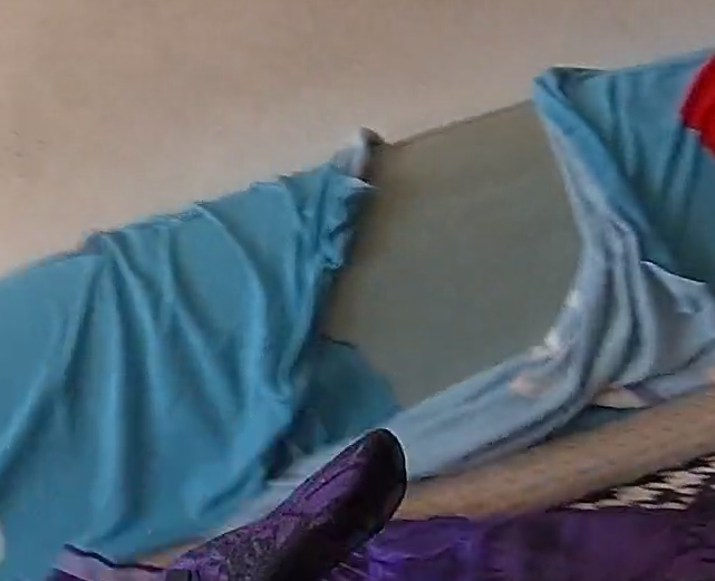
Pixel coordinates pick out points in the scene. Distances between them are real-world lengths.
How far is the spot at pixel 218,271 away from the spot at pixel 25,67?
roughly 182 millimeters
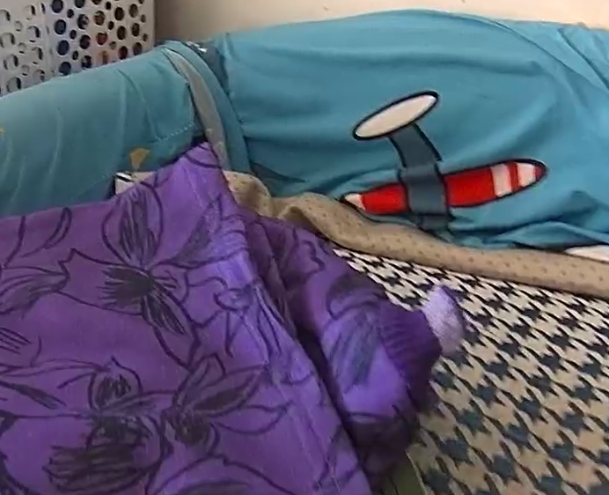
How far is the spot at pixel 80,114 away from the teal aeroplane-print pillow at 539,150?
roughly 338 millimeters
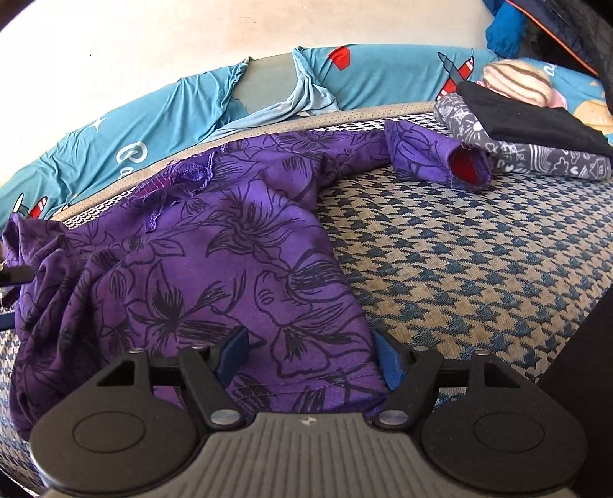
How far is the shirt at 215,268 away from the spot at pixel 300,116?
roughly 443 millimeters
